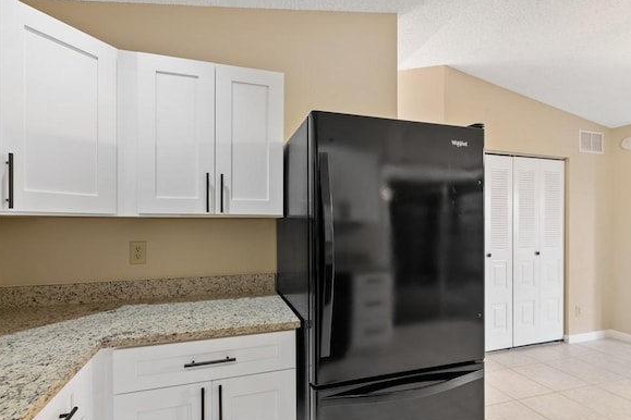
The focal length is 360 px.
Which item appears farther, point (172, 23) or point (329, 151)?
point (172, 23)

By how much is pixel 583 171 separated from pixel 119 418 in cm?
489

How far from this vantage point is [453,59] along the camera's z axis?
3.20 metres

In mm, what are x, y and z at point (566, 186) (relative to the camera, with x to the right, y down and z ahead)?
(2818, -262, 4073)

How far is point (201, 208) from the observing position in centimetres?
172

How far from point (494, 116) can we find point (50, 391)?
4003 mm

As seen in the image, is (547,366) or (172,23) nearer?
(172,23)

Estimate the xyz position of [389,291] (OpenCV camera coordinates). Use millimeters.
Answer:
(299, 329, 1444)

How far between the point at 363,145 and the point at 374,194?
20cm

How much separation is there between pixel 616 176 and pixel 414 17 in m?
3.57

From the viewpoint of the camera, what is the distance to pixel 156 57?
1668mm

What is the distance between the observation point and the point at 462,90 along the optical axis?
3522mm

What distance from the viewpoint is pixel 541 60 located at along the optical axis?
10.1 feet

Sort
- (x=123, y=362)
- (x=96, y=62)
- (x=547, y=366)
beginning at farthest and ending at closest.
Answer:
(x=547, y=366), (x=96, y=62), (x=123, y=362)

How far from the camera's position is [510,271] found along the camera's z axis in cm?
382

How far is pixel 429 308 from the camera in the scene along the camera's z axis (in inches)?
59.7

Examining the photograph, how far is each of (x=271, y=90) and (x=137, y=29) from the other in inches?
33.7

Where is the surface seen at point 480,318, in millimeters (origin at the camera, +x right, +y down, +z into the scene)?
(743, 491, 1623)

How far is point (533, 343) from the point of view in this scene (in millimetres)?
3937

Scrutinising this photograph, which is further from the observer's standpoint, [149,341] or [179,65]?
[179,65]

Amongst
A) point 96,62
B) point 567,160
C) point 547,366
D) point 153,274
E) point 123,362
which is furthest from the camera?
point 567,160

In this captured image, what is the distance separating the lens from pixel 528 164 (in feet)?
12.8

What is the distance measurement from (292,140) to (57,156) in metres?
1.00
